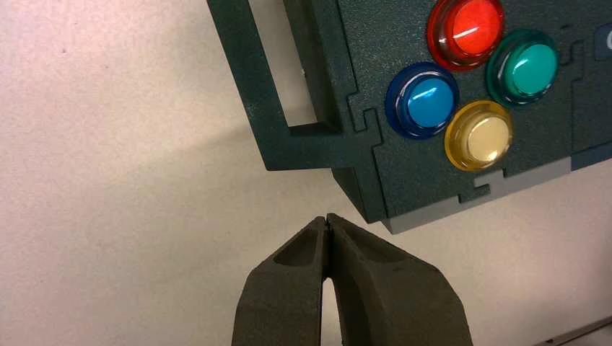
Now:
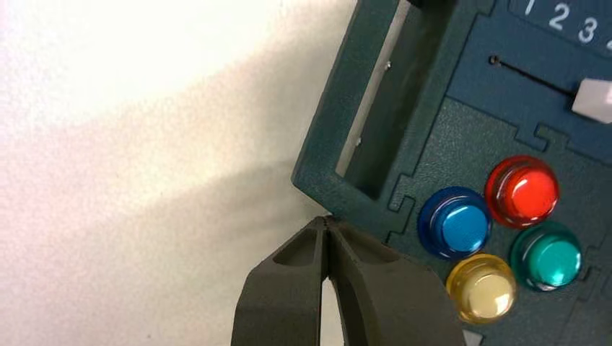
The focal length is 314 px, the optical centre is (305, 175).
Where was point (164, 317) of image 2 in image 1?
[98, 19]
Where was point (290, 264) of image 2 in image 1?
on the gripper
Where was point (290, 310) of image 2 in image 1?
on the gripper
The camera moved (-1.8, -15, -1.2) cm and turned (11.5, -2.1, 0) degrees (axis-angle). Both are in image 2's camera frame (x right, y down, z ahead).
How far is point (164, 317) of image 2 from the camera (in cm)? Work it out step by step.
Same point in image 1: (98, 19)
Lens distortion: small
With the camera's turn undone = (98, 19) rotated by (-11.5, 2.1, 0) degrees = (128, 94)
Disparity in y = 94 - 317 = -223 px
Pixels from centre = 94 - 175 = -81 px
Depth = (focal length * move down - pixels from centre * move ahead) / disparity = (314 * (-15) - (-81) * (-1.2)) / (-223) = (-4710 - 97.2) / (-223) = -4807.2 / (-223) = 21.6 cm
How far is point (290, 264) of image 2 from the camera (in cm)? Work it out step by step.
Same point in image 1: it moves with the camera, so can't triangulate
Depth ≈ 8.9 cm
